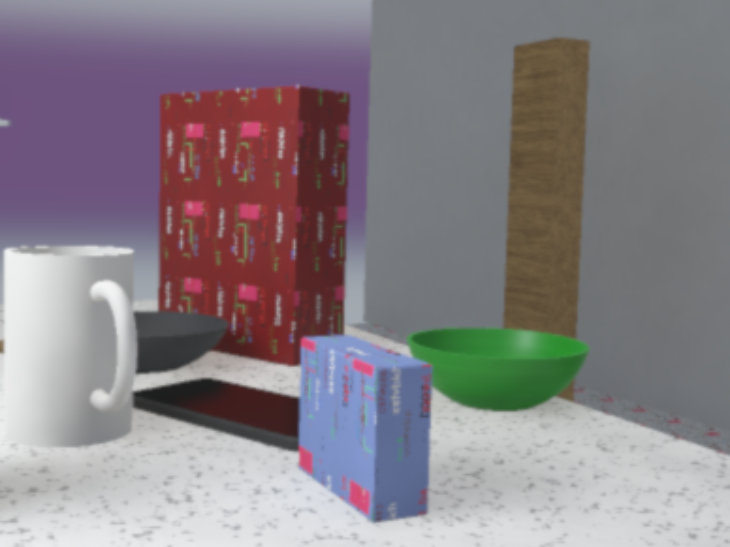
What's the distance to the box at (365,425) from the camera position? No need to be exact.
=> 42 centimeters or so.
How much distance lies between the mug at (68,344) and the box at (365,425), point to point? No need to be exact.
=> That's roughly 19 centimeters.
The phone at (226,410) to the point at (64,361), how far? No need to be exact.
=> They're about 11 centimeters apart.
So how far away from us is the point at (221,190) in this picture? No need to be exact.
=> About 79 centimeters.
Can you tell me whether the mug at (68,344) or the point at (269,500) is closer to the camera?
=> I'd say the point at (269,500).
